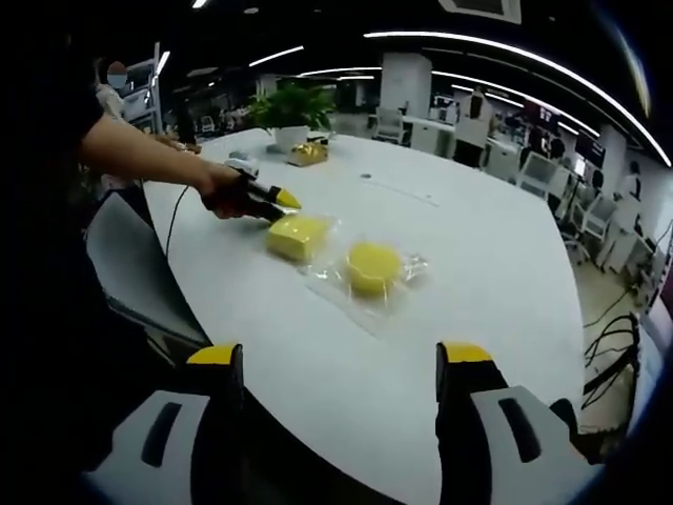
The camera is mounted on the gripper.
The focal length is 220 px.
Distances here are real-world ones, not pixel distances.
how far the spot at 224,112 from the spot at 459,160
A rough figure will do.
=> 5.1 metres.
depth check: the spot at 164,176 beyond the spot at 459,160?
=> No.
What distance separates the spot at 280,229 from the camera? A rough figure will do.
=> 0.4 metres.
